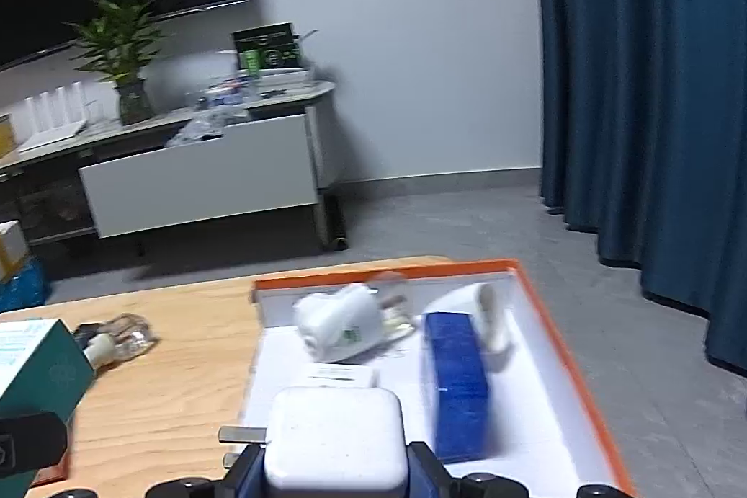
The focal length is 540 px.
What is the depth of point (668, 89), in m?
0.960
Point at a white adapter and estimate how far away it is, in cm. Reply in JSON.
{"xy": [340, 319], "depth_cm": 41.2}
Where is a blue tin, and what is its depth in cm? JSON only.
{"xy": [454, 385], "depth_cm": 31.3}
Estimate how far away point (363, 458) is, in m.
0.120
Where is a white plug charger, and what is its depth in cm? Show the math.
Position in the image: (334, 458)
Opposite edges: (264, 460), (407, 460)
Size in pixels = 407 - 264 = 143 px
Actual size ≈ 3.3 cm
Depth = focal length · actual size / size in pixels = 540 · 3.3 / 143 = 12.5 cm
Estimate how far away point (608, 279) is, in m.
1.288
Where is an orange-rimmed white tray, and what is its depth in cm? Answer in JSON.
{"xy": [544, 429], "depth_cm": 34.8}
